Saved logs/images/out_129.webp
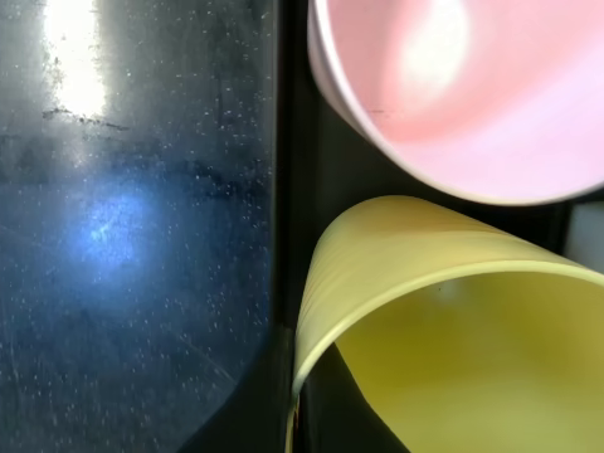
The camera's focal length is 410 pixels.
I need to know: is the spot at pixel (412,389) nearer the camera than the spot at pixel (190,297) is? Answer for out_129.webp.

Yes

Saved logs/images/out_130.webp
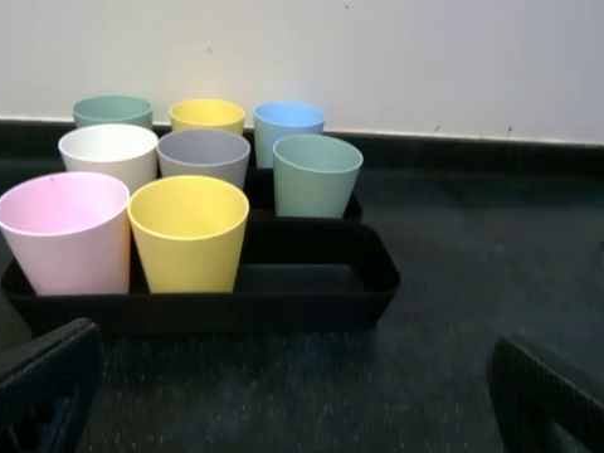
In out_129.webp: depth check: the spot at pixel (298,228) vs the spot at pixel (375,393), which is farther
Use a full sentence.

Measured from the camera, the farther of the spot at pixel (298,228) and the spot at pixel (375,393) is the spot at pixel (298,228).

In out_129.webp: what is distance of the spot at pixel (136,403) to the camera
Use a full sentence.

From where the picture was taken, the spot at pixel (136,403) is about 171 millimeters away.

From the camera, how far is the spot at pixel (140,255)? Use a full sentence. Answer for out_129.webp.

The spot at pixel (140,255) appears at a camera distance of 157 millimeters.

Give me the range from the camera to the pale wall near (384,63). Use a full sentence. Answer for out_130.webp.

The image puts the pale wall near (384,63) at a depth of 465 millimeters.

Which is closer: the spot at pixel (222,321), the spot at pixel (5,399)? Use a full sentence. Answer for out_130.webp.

Measured from the camera, the closer of the spot at pixel (222,321) and the spot at pixel (5,399) is the spot at pixel (5,399).

